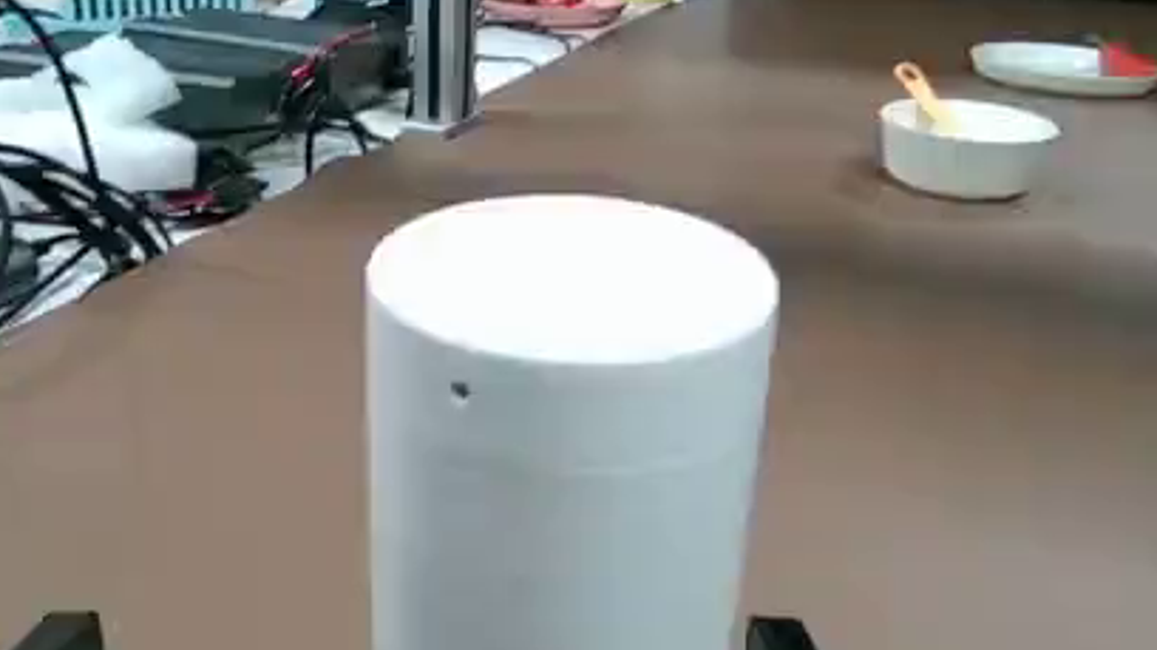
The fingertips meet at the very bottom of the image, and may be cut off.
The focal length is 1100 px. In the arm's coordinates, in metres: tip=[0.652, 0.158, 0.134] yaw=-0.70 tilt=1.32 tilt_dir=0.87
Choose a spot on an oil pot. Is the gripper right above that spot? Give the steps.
Oil pot: at (568, 540)
Going straight down, the gripper lands at: (432, 631)
Error right in the picture ≈ 0.019 m
Error up in the picture ≈ -0.004 m
Picture right, in the arm's axes = (cos(yaw), sin(yaw)) = (cos(-0.70), sin(-0.70)) = (0.765, -0.644)
Picture up, in the arm's axes = (-sin(yaw), cos(yaw)) = (0.644, 0.765)
Move = error right × picture right + error up × picture up = 0.019 × (0.765, -0.644) + (-0.004) × (0.644, 0.765) = (0.012, -0.015) m
Target = tip + move = (0.652, 0.158) + (0.012, -0.015) = (0.664, 0.143) m
Distance to move = √(0.012² + (-0.015)²) = 0.019 m
Lined up (within 0.02 m)? 0.019 < 0.02, so yes
